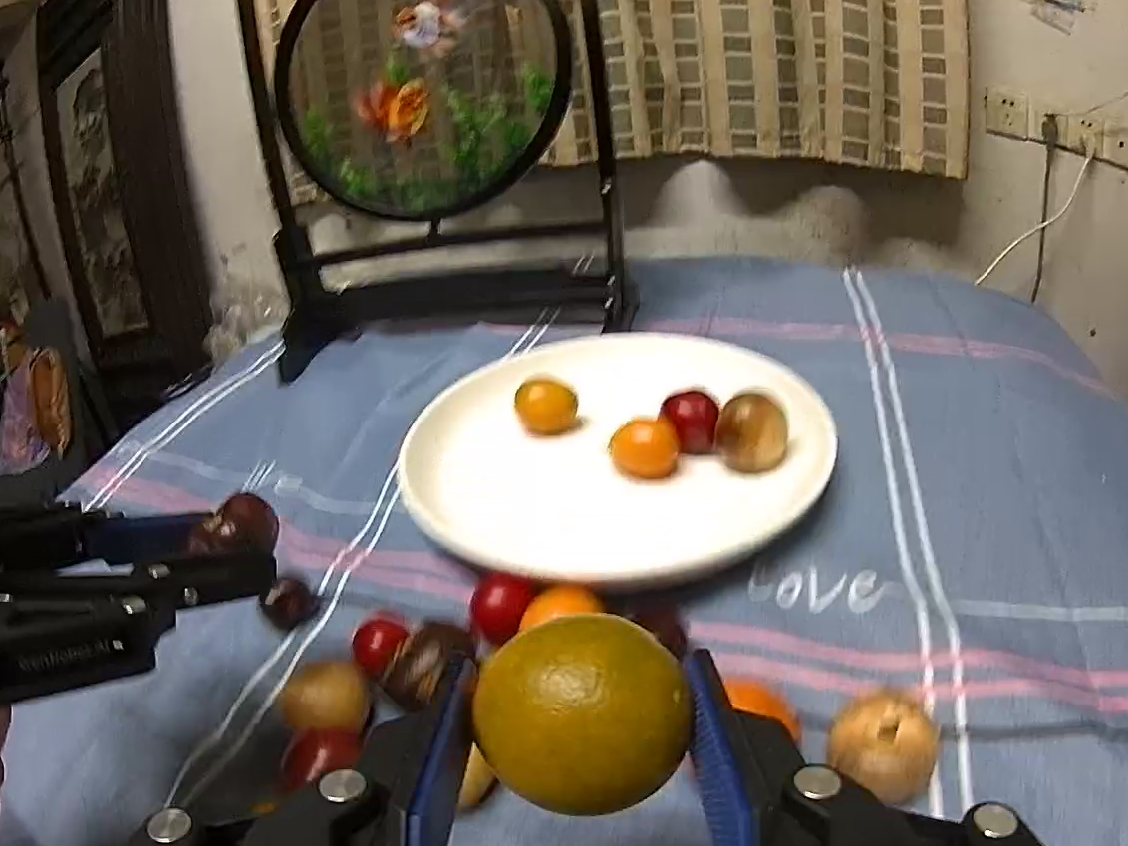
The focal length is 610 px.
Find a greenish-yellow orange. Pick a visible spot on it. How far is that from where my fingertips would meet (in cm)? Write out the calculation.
Where the fingertips would meet: pixel (588, 682), depth: about 12.9 cm
Greenish-yellow orange: pixel (582, 715), depth: about 9.5 cm
Ahead = object depth - fingertip depth = 9.5 - 12.9 = -3.4 cm
Right of the fingertips: about -0.1 cm
Down from the fingertips: about -0.4 cm
Total distance = sqrt(ahead^2 + right^2 + down^2) = sqrt((-3.4)^2 + (-0.1)^2 + (-0.4)^2) = 3.4 cm
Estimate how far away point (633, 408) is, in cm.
41.2
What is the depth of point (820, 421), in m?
0.335
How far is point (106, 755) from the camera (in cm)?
22.4
